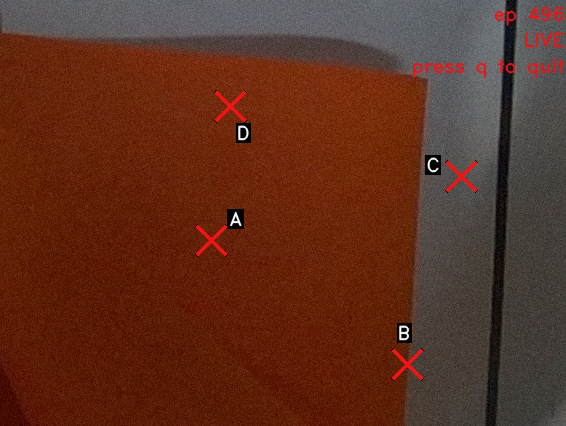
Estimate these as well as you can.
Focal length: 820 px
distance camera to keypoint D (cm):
10.3
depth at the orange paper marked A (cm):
10.1
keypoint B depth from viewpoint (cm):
13.5
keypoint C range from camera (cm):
14.4
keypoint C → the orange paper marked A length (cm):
5.8
